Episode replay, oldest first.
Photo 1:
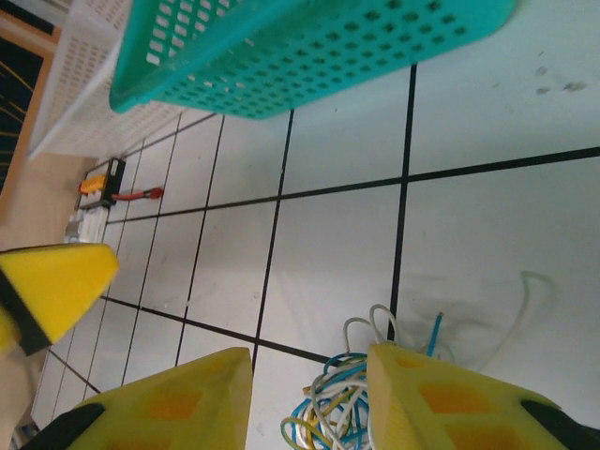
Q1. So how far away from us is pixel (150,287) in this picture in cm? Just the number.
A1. 38

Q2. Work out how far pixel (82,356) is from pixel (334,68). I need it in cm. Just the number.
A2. 47

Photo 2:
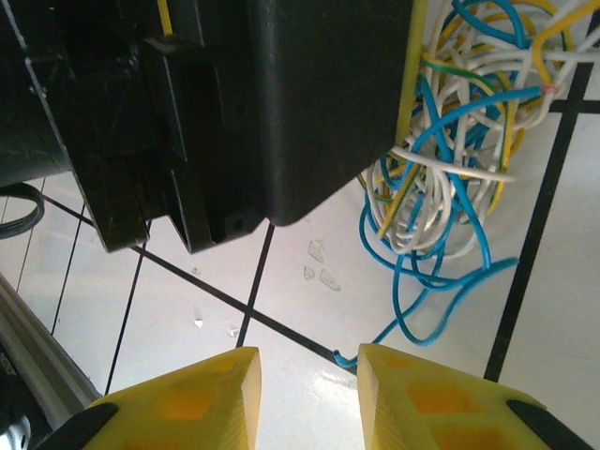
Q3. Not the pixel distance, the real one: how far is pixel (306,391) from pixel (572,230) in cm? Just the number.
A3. 11

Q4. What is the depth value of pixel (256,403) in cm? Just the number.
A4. 9

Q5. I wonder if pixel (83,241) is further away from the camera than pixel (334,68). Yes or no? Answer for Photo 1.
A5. yes

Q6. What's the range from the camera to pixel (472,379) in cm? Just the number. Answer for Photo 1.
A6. 7

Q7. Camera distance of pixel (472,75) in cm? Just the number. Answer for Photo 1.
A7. 18

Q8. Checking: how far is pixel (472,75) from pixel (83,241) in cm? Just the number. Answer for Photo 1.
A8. 52

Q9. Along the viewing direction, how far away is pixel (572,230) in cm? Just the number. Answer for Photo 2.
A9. 10

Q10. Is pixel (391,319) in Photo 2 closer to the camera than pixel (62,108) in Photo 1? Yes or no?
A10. yes

